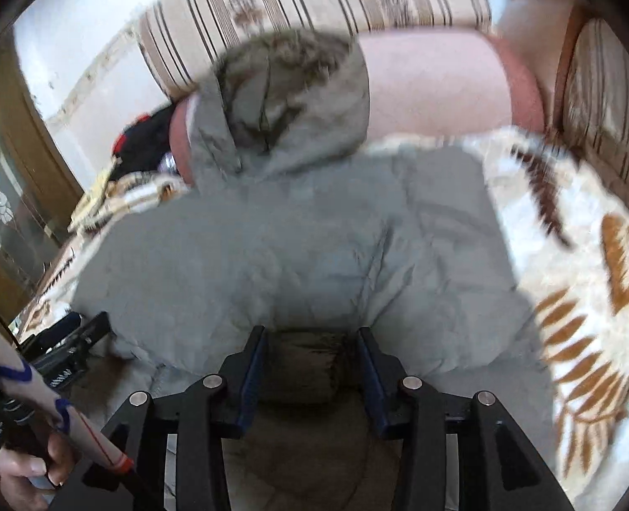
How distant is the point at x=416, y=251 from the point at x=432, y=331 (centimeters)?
~4.8 cm
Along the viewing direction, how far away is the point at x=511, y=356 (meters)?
Approximately 0.099 m.
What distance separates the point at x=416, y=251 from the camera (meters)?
Approximately 0.140 m.
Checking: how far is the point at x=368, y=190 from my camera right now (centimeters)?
18.8 cm.
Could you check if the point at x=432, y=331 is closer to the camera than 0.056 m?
nope
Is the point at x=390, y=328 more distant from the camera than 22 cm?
nope
